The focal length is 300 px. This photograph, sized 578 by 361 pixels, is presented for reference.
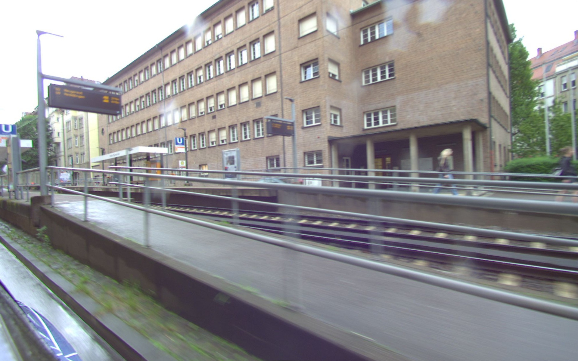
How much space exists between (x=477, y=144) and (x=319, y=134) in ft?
33.0

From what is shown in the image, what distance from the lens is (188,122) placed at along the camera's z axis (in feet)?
109

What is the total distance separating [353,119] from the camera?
24.4 metres

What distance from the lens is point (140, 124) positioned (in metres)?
41.0

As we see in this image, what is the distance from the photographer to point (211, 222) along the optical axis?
10.8 m

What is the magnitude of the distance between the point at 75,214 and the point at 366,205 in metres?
8.42

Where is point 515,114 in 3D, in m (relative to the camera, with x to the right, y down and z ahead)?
(26.75, -7.34, 34.73)

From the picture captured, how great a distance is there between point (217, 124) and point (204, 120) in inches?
88.7

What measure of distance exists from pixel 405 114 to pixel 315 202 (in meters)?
14.0

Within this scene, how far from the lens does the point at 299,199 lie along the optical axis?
12560 millimetres

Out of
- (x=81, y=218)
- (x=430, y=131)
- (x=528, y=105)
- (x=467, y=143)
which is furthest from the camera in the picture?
(x=528, y=105)

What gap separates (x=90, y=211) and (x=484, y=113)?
2158 centimetres

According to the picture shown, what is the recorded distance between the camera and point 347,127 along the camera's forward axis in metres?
23.5

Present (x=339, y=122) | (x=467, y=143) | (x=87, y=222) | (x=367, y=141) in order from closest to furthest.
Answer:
(x=87, y=222) → (x=467, y=143) → (x=367, y=141) → (x=339, y=122)

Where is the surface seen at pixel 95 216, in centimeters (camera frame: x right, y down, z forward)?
(-369, 70, 586)

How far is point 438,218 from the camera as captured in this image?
9105 mm

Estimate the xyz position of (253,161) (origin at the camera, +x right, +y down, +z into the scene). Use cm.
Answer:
(-272, -152, 2637)

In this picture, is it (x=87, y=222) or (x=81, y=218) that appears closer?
(x=87, y=222)

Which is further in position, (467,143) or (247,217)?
(467,143)

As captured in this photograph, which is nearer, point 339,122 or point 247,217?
point 247,217

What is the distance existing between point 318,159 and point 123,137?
112ft

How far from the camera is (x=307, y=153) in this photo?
22.8 m

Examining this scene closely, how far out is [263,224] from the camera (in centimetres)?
945
